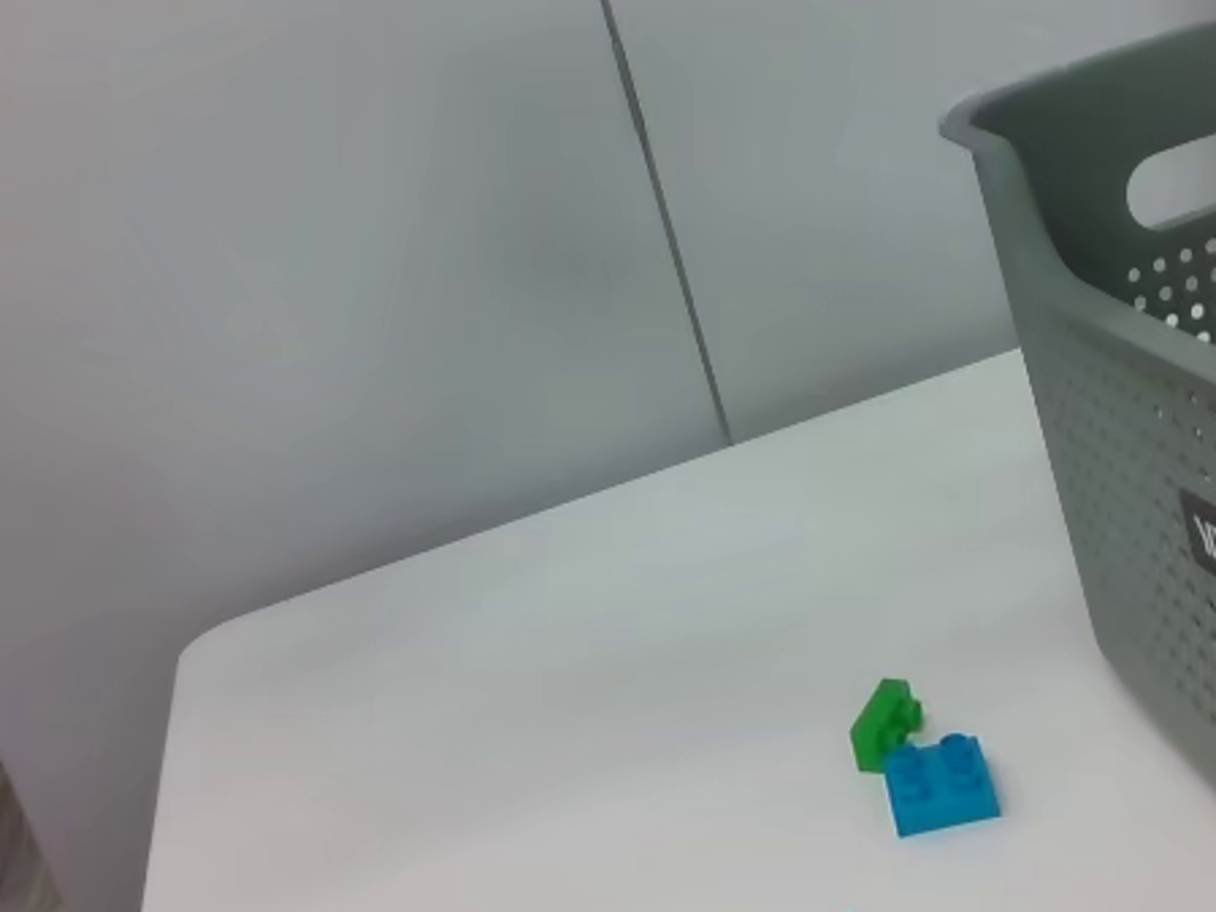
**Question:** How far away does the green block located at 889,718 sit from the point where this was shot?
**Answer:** Somewhere near 21 inches.

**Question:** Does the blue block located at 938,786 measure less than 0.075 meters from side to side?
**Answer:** yes

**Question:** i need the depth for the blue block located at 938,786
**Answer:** Maybe 20 inches.

